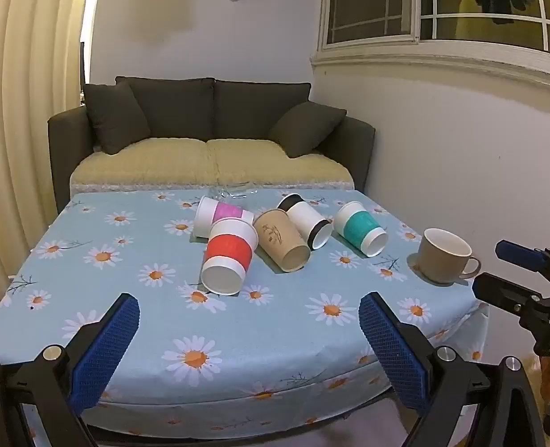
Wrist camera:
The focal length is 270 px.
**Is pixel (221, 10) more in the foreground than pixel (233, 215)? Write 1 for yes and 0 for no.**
0

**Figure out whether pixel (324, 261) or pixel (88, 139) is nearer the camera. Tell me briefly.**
Pixel (324, 261).

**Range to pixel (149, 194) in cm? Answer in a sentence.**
It's about 60.1 centimetres away.

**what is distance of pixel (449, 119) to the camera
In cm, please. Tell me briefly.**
Roughly 73.5 centimetres from the viewpoint.

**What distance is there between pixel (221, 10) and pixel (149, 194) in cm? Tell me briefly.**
Just about 131.2 centimetres.

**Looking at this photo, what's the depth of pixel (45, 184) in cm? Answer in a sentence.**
I'd say 92.2 centimetres.

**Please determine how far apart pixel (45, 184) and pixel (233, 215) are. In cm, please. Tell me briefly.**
Around 109.7 centimetres, point to point.

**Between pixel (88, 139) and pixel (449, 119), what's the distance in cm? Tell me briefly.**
134.1 centimetres or so.

